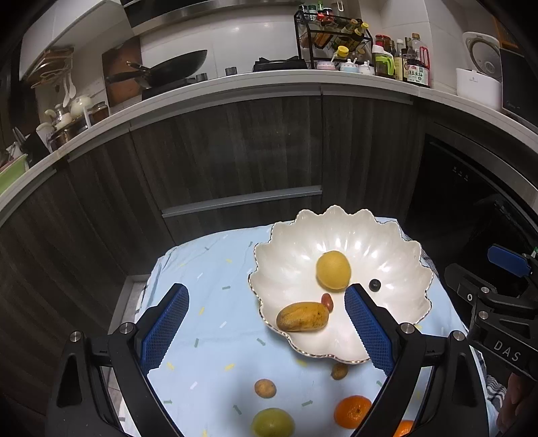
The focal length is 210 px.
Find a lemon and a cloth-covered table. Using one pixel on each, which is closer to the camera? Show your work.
Lemon: at (333, 270), depth ≈ 30.3 cm
Cloth-covered table: at (208, 275), depth ≈ 37.3 cm
Compare the depths: 30.3 < 37.3
Answer: lemon
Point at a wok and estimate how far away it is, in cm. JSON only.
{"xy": [175, 67], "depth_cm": 53.5}
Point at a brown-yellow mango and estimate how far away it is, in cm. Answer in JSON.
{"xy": [301, 317], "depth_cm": 24.6}
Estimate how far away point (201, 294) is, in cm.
34.1
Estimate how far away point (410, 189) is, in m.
0.68
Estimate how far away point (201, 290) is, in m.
0.35
